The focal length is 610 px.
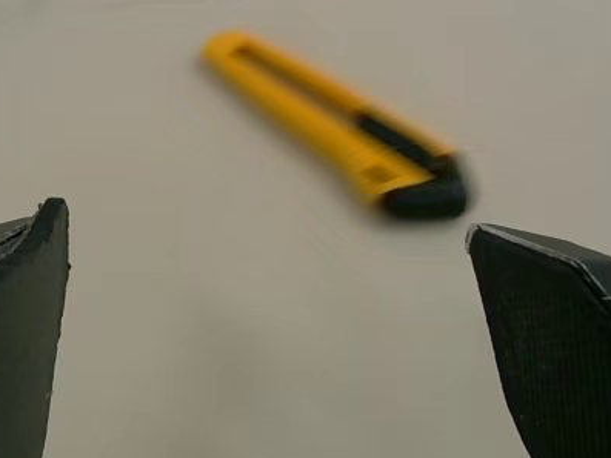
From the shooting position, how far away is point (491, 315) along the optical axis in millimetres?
96

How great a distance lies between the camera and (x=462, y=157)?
242 mm

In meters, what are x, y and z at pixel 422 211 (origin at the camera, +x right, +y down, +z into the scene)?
(0.039, -0.006, 0.208)

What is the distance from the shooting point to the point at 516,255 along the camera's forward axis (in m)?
0.087

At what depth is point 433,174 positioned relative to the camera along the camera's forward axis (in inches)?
8.40

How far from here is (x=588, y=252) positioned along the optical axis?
77mm

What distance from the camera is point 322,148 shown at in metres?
0.238

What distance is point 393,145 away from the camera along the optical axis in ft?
0.741

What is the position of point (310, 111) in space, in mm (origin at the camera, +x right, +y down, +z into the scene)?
(1, -46, 244)

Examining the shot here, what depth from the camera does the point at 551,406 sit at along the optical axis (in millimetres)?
77

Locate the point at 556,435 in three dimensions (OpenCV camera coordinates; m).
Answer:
(0.031, 0.026, 0.076)

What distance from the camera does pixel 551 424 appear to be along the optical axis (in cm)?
7.7

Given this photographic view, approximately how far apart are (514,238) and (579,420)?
0.027 m

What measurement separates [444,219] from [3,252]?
16.4 cm
